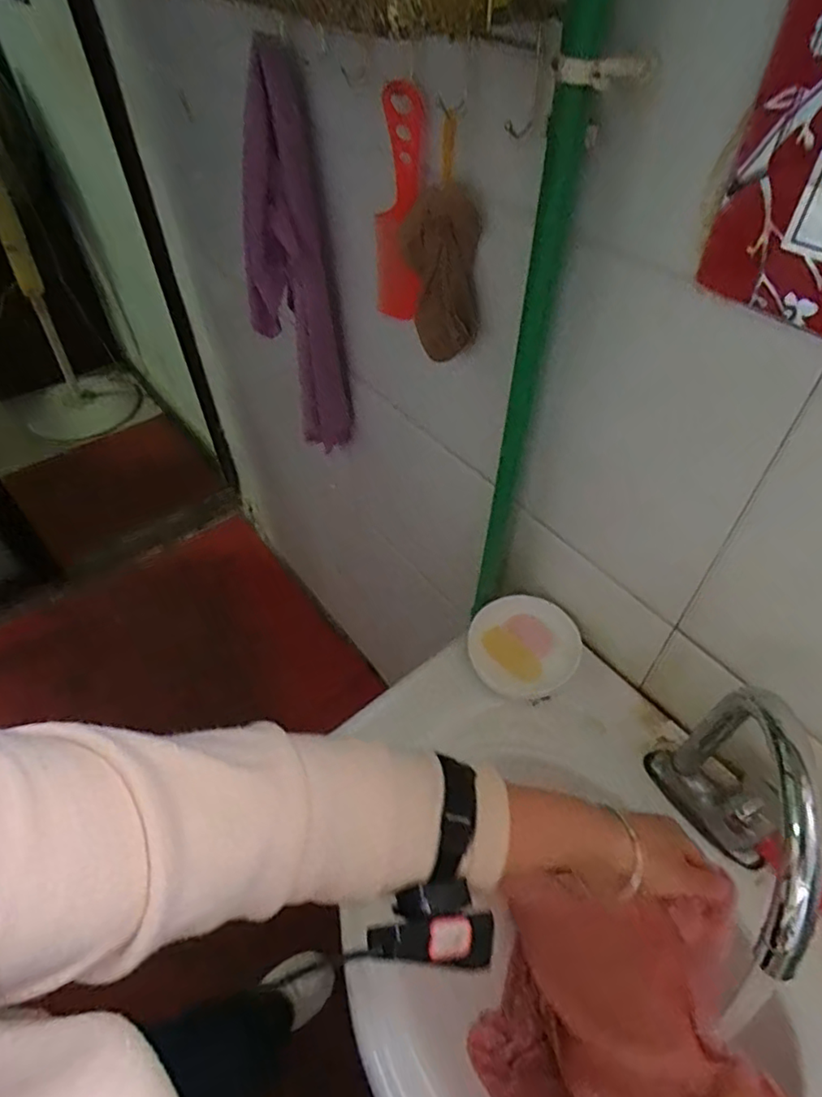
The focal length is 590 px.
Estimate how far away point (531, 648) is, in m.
0.673
